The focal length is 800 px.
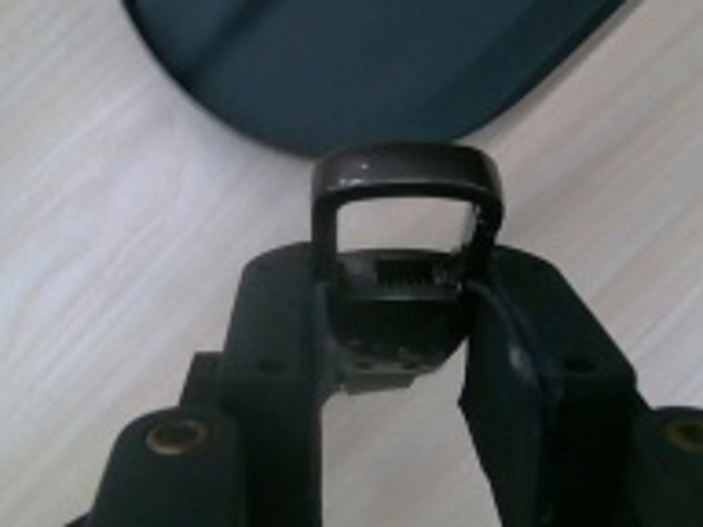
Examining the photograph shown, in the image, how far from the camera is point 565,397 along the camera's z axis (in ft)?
0.25

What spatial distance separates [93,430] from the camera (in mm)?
270

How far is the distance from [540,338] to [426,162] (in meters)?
0.02

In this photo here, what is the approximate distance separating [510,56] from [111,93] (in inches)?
5.27

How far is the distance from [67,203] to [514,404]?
21.3 centimetres

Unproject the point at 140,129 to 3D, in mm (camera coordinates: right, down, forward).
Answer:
(-70, -45, 263)

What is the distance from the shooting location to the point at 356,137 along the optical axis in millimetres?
268

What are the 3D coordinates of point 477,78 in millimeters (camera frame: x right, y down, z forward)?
(42, -62, 269)

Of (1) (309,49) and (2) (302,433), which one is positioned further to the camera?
(1) (309,49)

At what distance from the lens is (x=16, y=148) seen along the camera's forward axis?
0.854 ft

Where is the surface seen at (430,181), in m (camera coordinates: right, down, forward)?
(0.009, -0.009, 0.090)

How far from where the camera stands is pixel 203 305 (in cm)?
26.9

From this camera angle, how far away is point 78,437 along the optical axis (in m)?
0.27

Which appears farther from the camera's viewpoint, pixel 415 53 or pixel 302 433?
pixel 415 53

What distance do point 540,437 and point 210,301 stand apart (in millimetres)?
202

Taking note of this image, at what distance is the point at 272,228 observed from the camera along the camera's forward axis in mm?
268

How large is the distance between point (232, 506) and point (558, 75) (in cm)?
23.8

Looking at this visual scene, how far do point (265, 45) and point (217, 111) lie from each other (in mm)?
27

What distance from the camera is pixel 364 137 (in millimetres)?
268

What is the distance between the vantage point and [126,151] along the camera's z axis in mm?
263

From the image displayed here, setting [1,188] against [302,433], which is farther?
[1,188]
